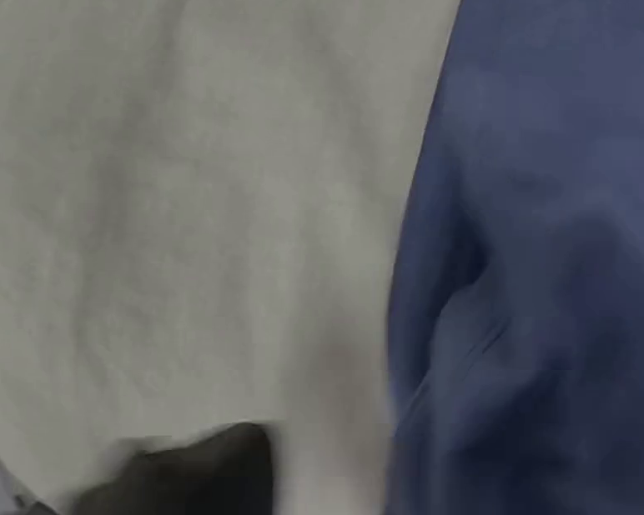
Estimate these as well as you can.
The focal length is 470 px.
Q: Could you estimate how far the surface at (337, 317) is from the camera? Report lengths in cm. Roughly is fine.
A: 16 centimeters
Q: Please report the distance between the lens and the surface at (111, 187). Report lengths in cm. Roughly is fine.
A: 21 centimeters
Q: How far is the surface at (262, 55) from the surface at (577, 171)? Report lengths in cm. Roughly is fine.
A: 15 centimeters
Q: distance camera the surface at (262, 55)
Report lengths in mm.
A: 210 millimeters
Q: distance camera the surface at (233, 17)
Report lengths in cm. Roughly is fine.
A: 23 centimeters
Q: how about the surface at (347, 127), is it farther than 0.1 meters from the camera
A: Yep
